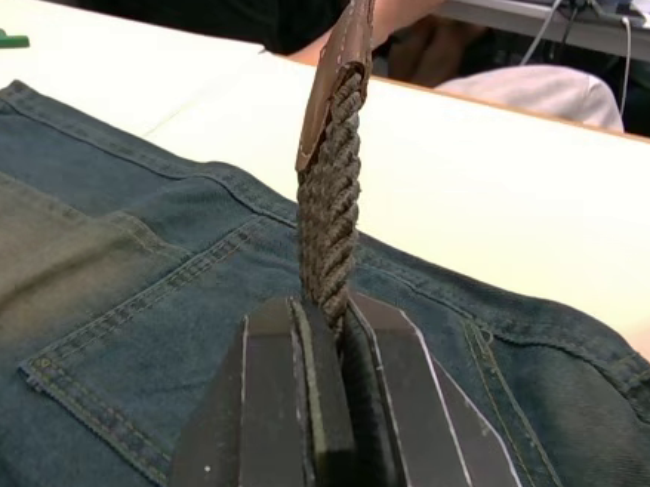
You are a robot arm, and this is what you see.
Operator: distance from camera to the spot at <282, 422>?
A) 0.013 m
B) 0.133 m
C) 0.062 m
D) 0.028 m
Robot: C)
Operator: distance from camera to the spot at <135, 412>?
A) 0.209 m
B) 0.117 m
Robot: A)
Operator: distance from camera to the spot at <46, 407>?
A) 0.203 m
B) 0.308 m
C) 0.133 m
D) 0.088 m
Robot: A)
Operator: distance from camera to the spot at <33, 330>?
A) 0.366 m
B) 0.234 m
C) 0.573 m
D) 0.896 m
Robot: B)
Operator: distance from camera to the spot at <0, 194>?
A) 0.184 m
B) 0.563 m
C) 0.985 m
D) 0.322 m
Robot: D)
